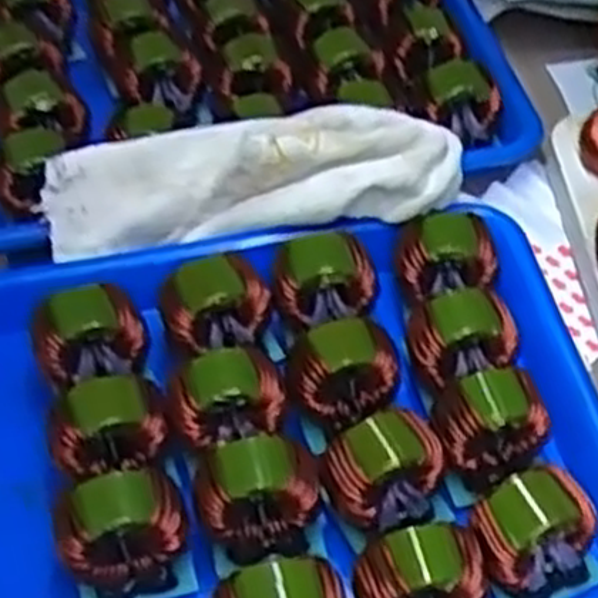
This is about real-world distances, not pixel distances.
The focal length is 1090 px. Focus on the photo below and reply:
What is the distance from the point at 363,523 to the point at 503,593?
0.203 feet

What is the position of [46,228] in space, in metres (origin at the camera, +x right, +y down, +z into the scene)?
(-0.126, -0.035, 0.563)

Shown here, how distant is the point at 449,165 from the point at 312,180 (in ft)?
0.232

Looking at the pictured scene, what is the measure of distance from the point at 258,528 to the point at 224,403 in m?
0.054

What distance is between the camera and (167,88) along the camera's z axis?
64.1cm

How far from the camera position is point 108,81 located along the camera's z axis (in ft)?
2.225

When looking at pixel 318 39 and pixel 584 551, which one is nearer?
pixel 584 551

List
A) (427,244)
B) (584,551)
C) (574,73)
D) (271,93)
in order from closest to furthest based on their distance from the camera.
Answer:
1. (584,551)
2. (427,244)
3. (271,93)
4. (574,73)

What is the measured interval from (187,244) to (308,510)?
0.558 ft

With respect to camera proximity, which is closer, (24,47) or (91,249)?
(91,249)

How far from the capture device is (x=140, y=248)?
0.548 metres

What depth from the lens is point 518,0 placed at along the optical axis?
662 millimetres

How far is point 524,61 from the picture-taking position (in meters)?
0.696

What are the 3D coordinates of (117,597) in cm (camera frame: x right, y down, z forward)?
(-7.2, 11.9, 43.8)

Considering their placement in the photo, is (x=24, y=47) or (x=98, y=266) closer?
(x=98, y=266)

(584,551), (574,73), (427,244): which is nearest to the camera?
(584,551)

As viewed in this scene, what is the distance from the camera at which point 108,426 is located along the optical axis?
452 millimetres

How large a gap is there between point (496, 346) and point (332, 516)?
10.3 cm

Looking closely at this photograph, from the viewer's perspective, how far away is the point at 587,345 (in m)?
0.528

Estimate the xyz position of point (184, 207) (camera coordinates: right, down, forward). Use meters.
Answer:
(-0.056, -0.045, 0.548)

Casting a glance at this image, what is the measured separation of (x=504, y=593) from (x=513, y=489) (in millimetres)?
43

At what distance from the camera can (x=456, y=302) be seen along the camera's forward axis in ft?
1.591

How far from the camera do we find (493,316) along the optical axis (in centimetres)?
47.6
